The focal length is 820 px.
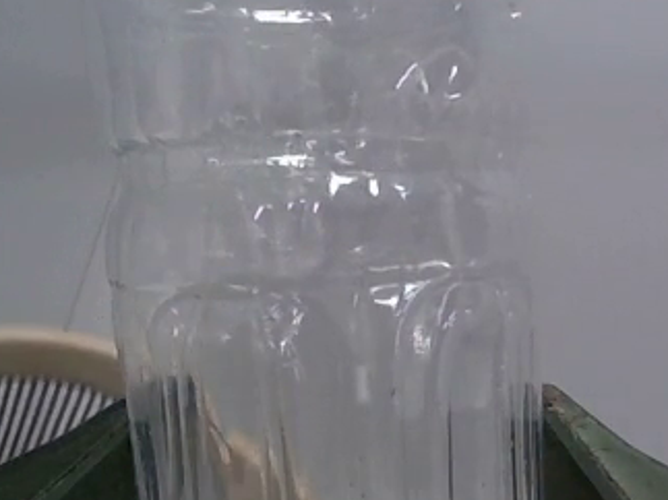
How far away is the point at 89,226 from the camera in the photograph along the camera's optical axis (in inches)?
26.57

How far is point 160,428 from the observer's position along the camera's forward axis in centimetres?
13.0

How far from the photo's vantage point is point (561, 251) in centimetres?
52.3

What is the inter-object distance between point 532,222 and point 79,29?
1.078ft

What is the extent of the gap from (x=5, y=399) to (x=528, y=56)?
364 mm

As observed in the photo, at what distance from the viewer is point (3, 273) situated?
2.026ft

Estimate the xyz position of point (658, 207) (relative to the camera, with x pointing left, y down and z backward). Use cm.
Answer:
(-19.8, -2.6, -48.7)

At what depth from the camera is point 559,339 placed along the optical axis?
53.1 cm

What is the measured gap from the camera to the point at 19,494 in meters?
0.09

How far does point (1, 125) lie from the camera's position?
546 millimetres

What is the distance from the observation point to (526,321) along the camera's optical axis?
520 mm

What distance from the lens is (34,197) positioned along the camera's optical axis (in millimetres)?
606

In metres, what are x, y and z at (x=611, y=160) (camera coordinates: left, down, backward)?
(-0.172, -0.056, -0.498)

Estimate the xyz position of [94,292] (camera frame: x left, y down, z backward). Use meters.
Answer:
(0.202, 0.037, -0.699)
